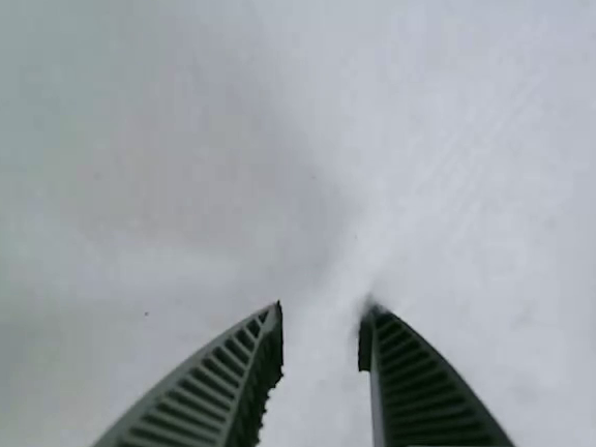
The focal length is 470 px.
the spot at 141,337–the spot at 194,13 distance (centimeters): 10
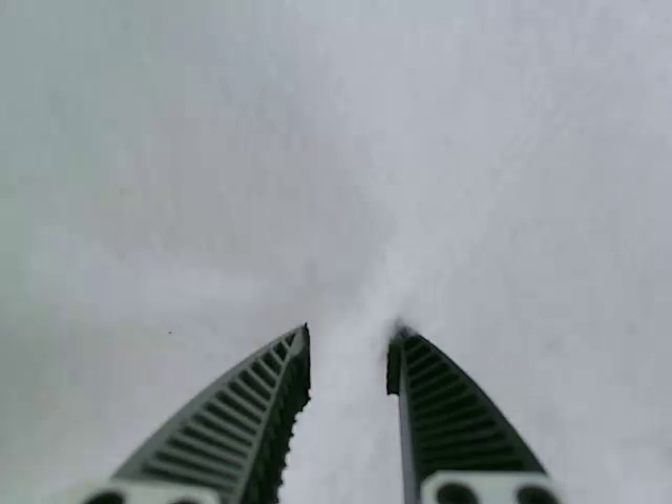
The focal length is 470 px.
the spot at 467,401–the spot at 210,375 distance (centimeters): 8
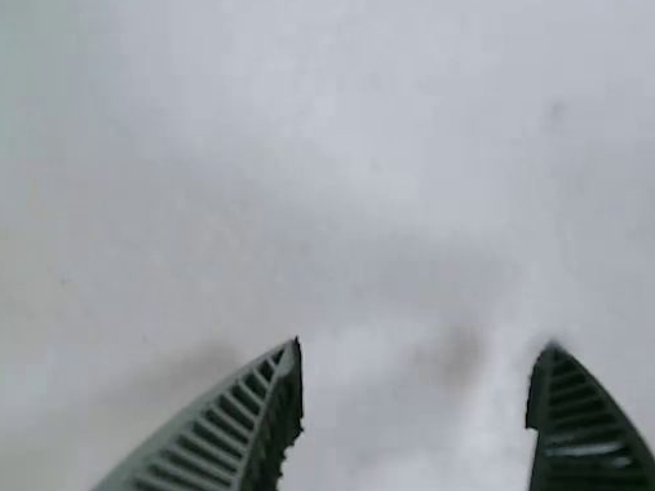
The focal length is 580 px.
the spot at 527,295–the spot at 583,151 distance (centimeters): 4
